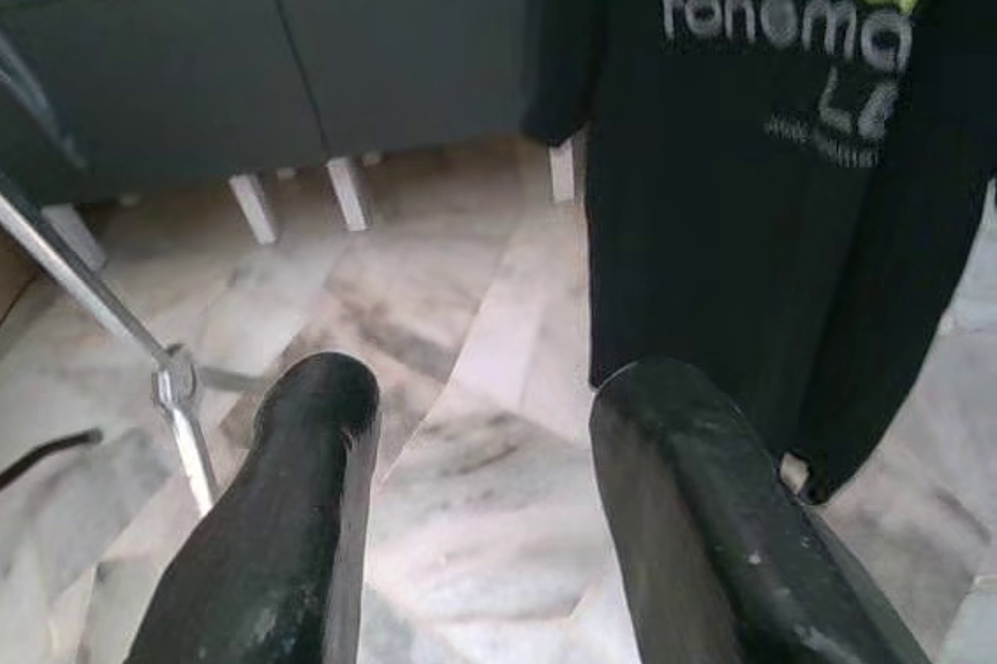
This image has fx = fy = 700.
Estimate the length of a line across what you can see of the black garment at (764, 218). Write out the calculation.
Physical size ≈ 31.8 cm
Opposite edges: (589, 218), (978, 218)
Apparent size = 978 - 589 = 389 px
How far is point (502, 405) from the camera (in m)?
1.033
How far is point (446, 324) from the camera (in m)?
1.172
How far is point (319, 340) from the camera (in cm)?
121.5
